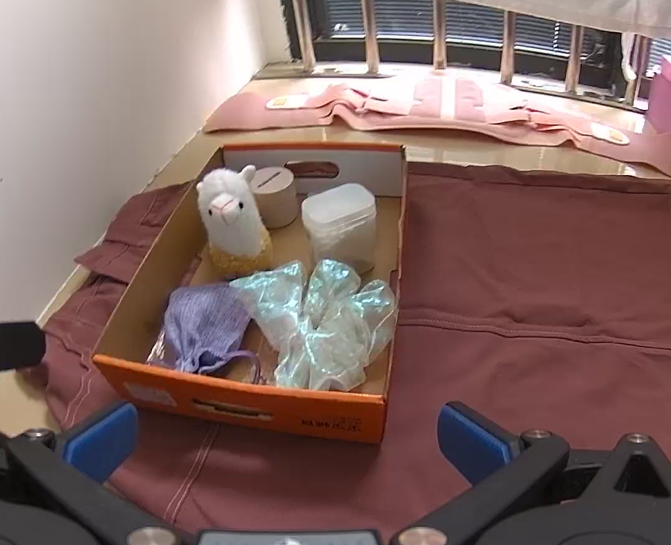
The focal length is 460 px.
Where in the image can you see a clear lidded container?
(341, 225)

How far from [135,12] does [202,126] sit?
0.257 metres

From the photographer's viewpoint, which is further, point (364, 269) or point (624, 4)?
point (624, 4)

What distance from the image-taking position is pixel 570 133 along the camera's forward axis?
0.633m

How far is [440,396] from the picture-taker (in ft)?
1.159

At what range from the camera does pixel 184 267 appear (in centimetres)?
46.1

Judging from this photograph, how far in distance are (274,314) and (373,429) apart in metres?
0.118

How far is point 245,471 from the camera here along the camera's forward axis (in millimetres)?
318

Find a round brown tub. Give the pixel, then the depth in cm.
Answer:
(277, 194), 49.0 cm

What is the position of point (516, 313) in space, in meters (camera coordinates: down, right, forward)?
(0.036, 0.168, 0.404)

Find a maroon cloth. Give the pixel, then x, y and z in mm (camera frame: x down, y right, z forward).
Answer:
(569, 293), at (18, 231, 415)

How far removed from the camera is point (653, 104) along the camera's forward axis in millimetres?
671

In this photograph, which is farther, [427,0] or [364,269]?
[427,0]

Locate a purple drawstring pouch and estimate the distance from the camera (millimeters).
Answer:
(206, 328), 370 millimeters

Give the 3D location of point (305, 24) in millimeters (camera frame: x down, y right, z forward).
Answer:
(-478, -48, 799)

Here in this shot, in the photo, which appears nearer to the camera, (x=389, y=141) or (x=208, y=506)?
(x=208, y=506)

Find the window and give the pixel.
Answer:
(476, 27)

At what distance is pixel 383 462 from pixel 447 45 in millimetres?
822

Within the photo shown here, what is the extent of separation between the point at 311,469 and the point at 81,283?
1.177 ft

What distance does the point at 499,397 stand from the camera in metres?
0.347

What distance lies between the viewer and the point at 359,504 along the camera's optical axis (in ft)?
0.964

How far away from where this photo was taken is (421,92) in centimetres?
75.6

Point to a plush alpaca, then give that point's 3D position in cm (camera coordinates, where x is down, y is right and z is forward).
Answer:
(231, 222), at (-4.2, -8.7, 38.0)
